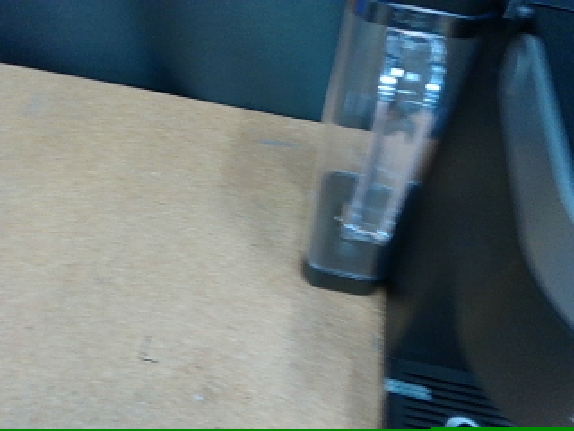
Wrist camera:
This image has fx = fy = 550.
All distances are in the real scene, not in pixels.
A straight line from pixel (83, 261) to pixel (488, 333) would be 15 inches long.
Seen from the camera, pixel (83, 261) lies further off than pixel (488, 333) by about 10 inches.
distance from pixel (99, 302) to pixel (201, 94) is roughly 11 inches
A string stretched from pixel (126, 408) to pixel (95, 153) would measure 11 inches.
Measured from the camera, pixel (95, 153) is 22 inches away.
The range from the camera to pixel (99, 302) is 19 inches.
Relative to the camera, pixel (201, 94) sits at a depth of 25 inches.
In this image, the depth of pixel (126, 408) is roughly 17 inches.
